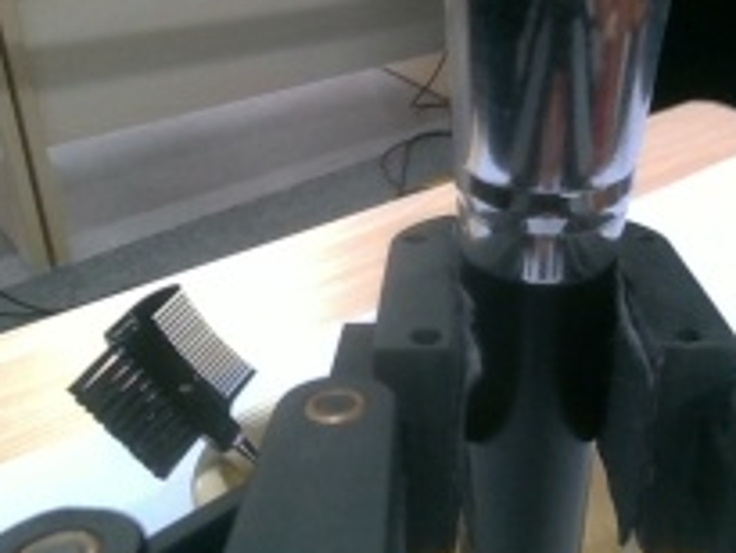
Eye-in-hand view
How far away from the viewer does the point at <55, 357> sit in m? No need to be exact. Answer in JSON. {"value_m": 0.36}
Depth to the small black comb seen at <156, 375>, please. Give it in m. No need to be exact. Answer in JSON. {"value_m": 0.13}
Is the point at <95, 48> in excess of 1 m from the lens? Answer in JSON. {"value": true}
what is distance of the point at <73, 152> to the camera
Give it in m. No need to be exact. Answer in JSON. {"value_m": 1.58}
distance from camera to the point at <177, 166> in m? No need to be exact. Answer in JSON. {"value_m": 1.71}
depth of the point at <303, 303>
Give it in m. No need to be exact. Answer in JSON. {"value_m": 0.39}
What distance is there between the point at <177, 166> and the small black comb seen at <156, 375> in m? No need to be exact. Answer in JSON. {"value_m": 1.64}
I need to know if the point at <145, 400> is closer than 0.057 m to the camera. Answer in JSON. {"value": false}
